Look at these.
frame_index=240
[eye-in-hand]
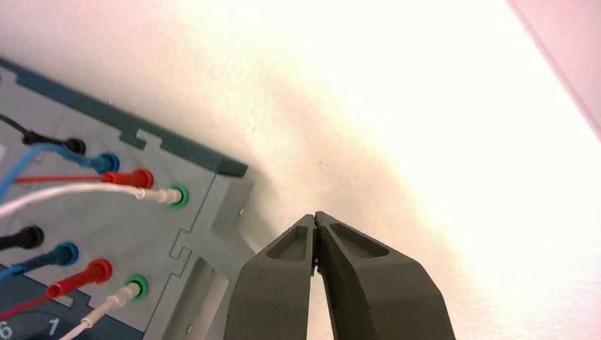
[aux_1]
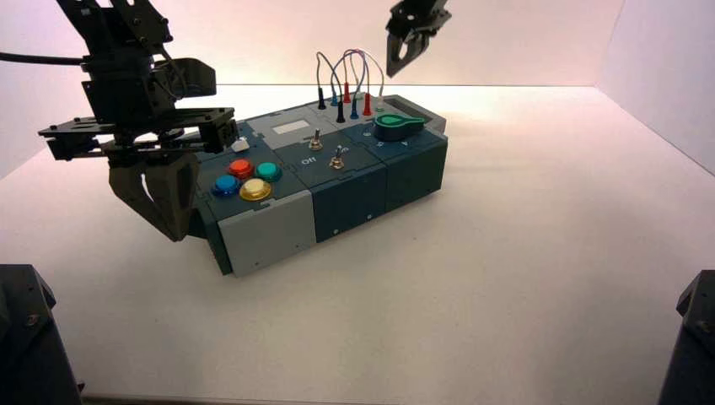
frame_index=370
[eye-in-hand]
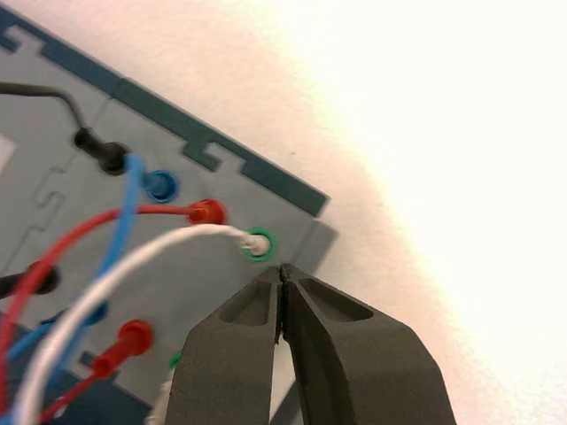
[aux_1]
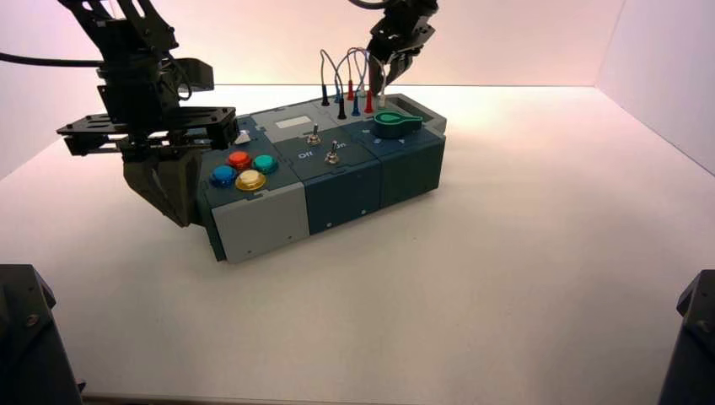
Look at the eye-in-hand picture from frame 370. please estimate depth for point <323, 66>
That's 245 millimeters.

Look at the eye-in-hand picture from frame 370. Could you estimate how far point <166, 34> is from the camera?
Estimated at 241 millimeters.

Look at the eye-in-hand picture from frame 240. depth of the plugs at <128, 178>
165 millimeters or so.

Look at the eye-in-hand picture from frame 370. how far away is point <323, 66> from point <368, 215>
Estimated: 100 millimeters.

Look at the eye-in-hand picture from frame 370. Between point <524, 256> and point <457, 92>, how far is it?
It's about 112 millimeters.

